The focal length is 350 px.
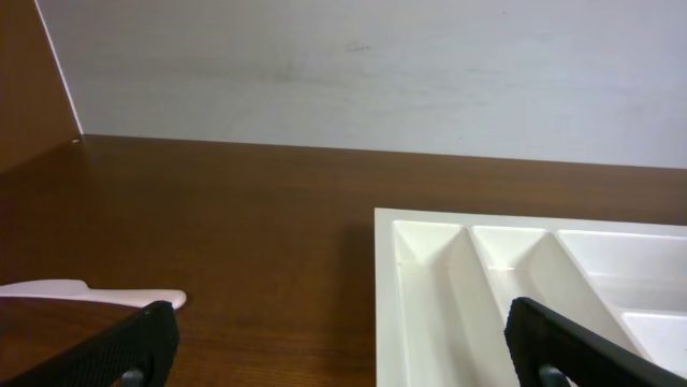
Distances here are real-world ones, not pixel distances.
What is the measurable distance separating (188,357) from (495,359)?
231 mm

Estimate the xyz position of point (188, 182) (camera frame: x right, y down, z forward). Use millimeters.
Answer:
(-228, -18, 505)

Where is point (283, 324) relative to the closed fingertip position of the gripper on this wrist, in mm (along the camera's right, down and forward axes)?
(-51, 76, 200)

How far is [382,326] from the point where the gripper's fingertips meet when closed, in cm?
15.2

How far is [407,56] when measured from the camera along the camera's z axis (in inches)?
21.22

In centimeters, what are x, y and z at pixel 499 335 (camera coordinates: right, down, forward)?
(11.2, 10.3, 25.2)

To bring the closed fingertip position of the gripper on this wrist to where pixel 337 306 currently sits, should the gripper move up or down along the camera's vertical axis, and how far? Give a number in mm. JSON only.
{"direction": "down", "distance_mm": 67}

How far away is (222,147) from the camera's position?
613 mm

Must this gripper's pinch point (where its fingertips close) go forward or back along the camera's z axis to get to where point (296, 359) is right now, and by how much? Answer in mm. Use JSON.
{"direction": "forward", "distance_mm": 173}

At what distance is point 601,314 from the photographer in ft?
0.836

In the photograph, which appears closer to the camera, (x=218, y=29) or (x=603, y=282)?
(x=603, y=282)

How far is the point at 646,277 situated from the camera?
0.348 metres

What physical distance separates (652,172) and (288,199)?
596 millimetres

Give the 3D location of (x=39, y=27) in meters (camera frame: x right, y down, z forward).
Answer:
(-0.491, -0.268, 0.554)

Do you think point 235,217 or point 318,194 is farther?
point 318,194

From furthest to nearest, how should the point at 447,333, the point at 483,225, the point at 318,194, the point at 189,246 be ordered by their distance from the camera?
the point at 318,194
the point at 189,246
the point at 483,225
the point at 447,333

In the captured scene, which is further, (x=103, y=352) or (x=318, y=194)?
(x=318, y=194)

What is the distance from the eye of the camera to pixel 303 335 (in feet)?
0.940

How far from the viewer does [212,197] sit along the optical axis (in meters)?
0.469

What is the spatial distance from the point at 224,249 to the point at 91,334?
13.4 centimetres

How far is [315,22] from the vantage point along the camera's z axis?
525 millimetres

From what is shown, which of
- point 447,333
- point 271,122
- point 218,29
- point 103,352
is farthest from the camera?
point 271,122

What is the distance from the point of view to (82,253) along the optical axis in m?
0.367

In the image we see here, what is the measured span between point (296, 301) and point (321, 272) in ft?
0.142

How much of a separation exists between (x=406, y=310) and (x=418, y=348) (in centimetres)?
4.0

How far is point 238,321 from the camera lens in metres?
0.297

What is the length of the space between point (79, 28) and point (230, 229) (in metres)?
0.451
